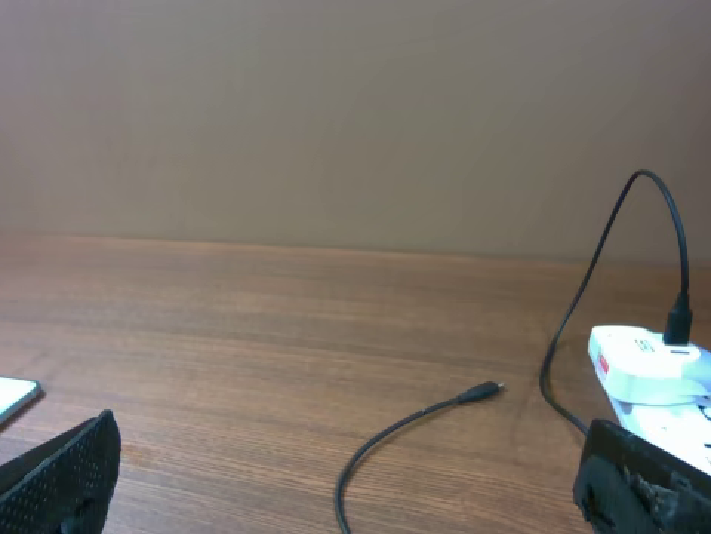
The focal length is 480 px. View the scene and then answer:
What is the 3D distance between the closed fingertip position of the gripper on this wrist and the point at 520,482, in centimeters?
25.6

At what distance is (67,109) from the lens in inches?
26.08

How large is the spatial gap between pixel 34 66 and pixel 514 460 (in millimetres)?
752

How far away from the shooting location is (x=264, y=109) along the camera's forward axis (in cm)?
60.1

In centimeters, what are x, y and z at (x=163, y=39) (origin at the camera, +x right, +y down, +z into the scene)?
(-23.9, -28.3, 59.1)

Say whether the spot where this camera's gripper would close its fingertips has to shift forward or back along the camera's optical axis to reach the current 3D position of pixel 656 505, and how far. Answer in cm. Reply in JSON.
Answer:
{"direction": "back", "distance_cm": 2.2}

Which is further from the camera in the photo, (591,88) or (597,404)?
(591,88)

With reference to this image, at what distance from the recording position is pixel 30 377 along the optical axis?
425mm

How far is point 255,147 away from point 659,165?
48.0cm

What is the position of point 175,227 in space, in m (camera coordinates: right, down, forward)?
(-0.266, -0.058, 0.708)

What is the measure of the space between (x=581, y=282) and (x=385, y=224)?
244mm

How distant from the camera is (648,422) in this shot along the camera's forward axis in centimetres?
31.2

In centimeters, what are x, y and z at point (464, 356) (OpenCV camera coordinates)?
(9.6, 7.9, 42.6)

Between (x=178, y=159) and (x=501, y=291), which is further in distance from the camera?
(x=178, y=159)

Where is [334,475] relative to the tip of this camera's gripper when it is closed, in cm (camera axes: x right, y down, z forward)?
(-1.3, 10.2, 22.0)

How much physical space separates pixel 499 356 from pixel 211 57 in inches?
19.03

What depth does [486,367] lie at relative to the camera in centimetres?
41.2

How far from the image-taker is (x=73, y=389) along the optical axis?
407 mm

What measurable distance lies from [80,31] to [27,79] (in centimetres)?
12.0

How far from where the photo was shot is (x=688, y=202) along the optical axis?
0.540 meters

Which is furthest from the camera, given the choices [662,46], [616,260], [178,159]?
[178,159]

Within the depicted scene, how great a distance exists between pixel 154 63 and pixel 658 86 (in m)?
0.587

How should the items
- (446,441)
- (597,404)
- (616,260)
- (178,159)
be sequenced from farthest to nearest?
1. (178,159)
2. (616,260)
3. (597,404)
4. (446,441)

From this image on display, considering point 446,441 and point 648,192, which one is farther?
point 648,192

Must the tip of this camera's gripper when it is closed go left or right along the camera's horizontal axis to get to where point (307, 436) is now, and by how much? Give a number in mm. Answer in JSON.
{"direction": "left", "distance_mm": 34}

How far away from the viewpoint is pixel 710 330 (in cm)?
44.5

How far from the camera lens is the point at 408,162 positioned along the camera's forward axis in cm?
59.0
